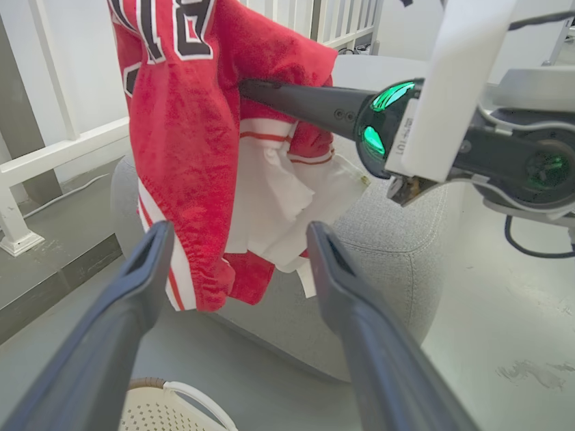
Tell me the distance from the camera to point (x=101, y=130). Report lengths in inches.

Point (x=101, y=130) sits about 30.0 inches away.

Is point (x=89, y=186) less than 22 inches away from where the picture was taken?

No

is point (x=457, y=376) behind point (x=517, y=169) depth-wise

Yes

